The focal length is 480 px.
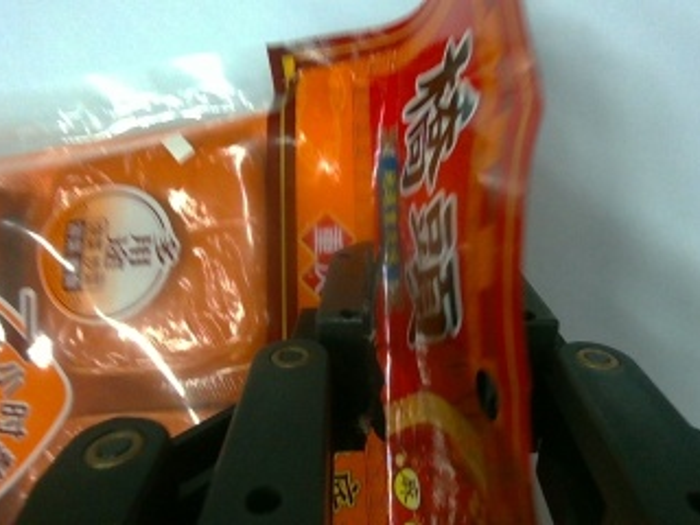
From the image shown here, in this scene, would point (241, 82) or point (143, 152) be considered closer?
point (143, 152)

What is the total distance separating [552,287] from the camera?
0.12m

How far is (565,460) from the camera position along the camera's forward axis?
6.7 centimetres

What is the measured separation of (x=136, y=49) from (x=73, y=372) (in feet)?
0.34

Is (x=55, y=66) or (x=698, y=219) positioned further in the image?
(x=55, y=66)

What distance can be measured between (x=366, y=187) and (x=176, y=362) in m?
0.06

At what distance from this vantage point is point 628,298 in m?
0.12

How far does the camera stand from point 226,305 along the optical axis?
0.386ft

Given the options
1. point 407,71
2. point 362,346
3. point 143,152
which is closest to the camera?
point 362,346

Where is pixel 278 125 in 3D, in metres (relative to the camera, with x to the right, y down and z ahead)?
(-0.019, -0.036, 0.127)

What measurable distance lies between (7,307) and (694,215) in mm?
177

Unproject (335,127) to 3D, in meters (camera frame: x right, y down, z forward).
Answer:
(-0.003, -0.033, 0.118)

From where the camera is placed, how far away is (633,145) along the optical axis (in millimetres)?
125

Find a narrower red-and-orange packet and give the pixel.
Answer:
(451, 263)

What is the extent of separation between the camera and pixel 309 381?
67 millimetres

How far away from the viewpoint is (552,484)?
0.07 metres

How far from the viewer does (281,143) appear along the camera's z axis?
12.5 centimetres
